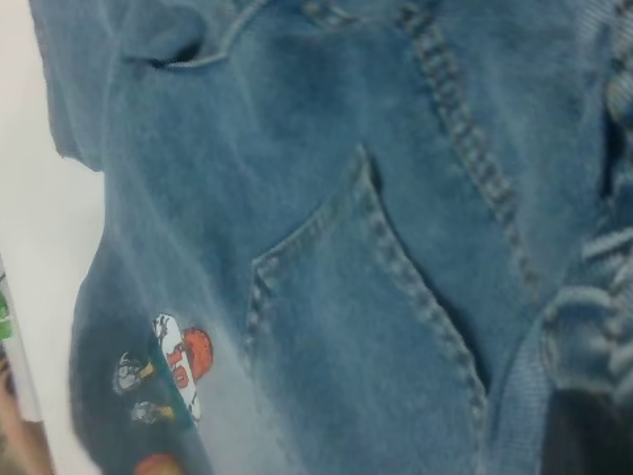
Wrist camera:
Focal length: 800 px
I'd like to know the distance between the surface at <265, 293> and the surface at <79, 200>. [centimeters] 33.1 centimeters
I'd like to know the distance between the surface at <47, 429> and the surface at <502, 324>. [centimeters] 80.9 centimeters
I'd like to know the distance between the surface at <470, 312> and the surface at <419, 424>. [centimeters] 4.8 centimeters
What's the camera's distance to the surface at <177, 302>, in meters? 0.376 meters
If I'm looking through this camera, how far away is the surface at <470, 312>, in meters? 0.208 meters
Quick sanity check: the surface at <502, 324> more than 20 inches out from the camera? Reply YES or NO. NO
